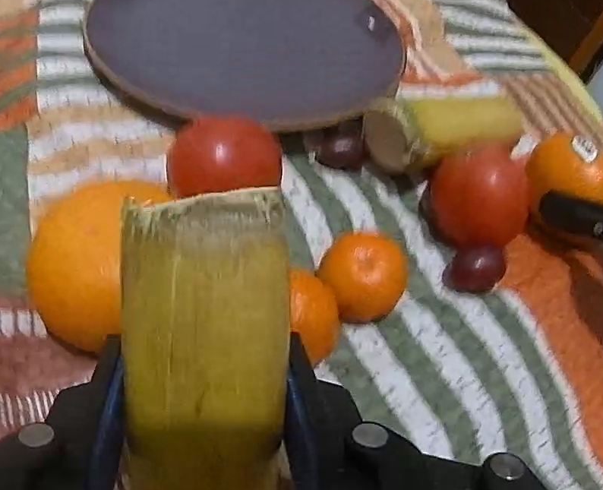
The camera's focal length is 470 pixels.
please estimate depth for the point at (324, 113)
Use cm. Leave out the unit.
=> 22.5
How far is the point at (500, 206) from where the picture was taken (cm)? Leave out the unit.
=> 19.4
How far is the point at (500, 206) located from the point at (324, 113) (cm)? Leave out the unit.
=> 9.5
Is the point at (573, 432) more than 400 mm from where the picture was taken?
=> No.
